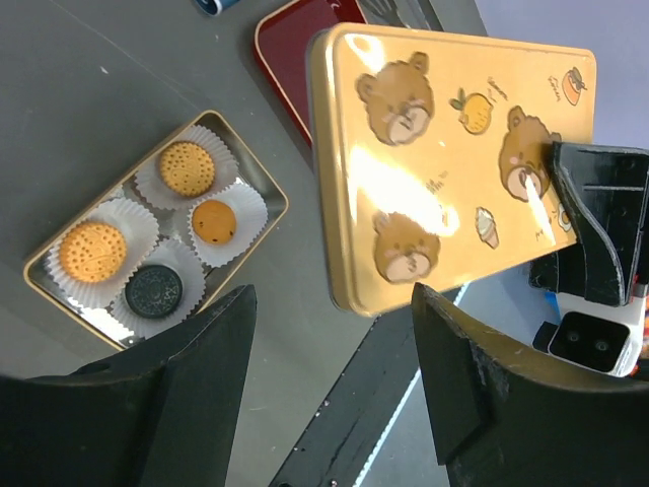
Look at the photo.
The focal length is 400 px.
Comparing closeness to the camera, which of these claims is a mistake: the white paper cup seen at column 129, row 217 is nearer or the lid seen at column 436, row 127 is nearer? The white paper cup is nearer
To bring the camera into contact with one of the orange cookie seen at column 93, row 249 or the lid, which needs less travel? The lid
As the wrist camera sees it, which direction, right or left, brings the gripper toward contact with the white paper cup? Left
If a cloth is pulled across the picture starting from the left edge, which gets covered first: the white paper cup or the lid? The white paper cup
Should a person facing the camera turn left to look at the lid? Yes
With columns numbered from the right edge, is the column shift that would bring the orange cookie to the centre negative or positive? Negative
